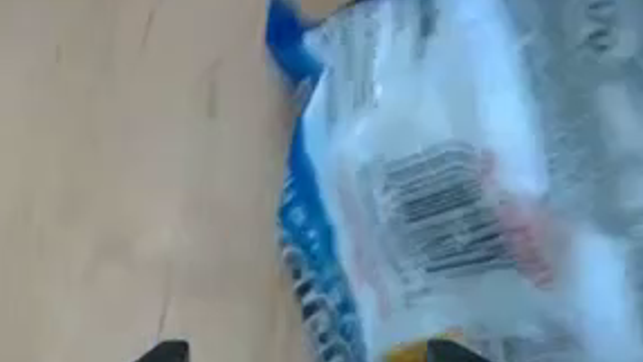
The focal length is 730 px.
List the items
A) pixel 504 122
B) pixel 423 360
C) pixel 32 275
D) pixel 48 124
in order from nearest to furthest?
pixel 423 360 → pixel 504 122 → pixel 32 275 → pixel 48 124

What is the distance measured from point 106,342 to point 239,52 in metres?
0.08

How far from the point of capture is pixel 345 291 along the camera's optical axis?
131 millimetres

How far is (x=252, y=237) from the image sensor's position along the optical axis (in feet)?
0.54

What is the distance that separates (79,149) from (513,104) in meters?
0.10

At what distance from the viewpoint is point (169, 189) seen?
170mm

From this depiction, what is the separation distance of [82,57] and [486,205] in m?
0.12

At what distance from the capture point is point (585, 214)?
0.424ft

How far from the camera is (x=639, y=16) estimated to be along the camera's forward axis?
148mm

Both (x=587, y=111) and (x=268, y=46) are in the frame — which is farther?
(x=268, y=46)

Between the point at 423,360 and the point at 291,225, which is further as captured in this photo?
the point at 291,225

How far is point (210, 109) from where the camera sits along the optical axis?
0.592ft

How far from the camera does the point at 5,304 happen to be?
0.16m

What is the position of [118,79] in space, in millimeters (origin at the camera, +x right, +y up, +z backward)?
(-53, 26, -186)

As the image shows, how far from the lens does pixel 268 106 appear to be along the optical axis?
0.18 metres

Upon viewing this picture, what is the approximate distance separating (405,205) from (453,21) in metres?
0.04

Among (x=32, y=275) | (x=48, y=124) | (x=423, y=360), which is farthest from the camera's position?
(x=48, y=124)

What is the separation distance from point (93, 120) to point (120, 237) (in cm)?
3.5

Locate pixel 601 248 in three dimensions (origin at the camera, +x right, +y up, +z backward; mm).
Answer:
(46, -12, -127)

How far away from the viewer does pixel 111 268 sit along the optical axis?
0.526 feet

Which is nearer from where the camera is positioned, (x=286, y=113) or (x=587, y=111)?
(x=587, y=111)

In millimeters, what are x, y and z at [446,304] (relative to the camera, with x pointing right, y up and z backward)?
(20, -21, -124)
